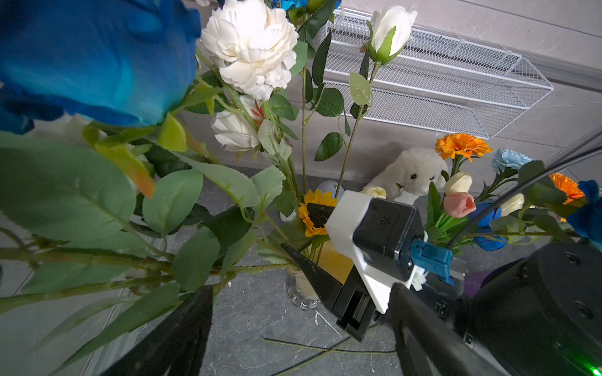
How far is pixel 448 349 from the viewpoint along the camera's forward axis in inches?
2.38

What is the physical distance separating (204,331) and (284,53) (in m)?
0.173

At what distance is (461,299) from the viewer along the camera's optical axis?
16.0cm

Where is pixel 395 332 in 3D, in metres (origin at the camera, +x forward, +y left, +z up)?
(0.092, -0.042, -0.063)

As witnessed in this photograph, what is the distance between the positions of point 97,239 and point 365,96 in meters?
0.303

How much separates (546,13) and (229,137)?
63.5 cm

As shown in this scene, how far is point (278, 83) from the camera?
0.596 ft

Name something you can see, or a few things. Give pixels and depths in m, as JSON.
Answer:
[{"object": "plush toy", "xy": [411, 173], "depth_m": 0.525}]

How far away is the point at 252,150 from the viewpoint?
22.9cm

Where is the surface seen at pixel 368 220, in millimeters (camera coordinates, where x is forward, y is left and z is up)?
(123, -40, -22)

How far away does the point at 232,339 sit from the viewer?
415 millimetres

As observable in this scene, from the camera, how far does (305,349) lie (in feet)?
1.394

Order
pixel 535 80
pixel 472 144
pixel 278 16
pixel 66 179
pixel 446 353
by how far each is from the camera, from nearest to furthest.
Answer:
pixel 446 353
pixel 66 179
pixel 278 16
pixel 472 144
pixel 535 80

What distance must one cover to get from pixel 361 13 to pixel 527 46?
1.221 feet

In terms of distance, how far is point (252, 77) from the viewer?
0.165 m

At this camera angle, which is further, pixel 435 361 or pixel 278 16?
pixel 278 16

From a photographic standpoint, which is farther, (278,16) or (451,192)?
(451,192)

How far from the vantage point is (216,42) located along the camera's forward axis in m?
0.153
